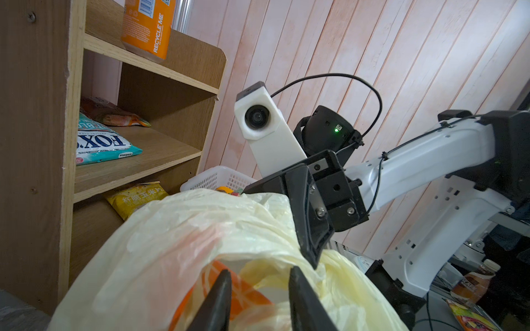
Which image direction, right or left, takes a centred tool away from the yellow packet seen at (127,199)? right
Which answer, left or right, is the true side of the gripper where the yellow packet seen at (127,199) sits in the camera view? left
